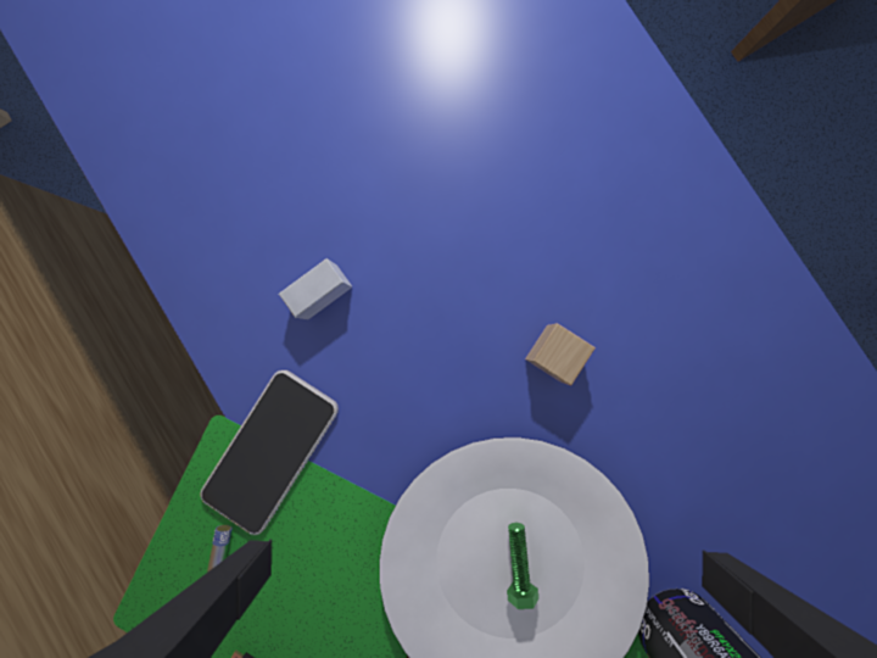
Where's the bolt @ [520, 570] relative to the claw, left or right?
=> right
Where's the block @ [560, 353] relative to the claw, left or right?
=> right
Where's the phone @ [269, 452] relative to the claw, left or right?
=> left
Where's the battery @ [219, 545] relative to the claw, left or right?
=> left
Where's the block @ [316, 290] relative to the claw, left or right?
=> left
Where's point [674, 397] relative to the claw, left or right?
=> right
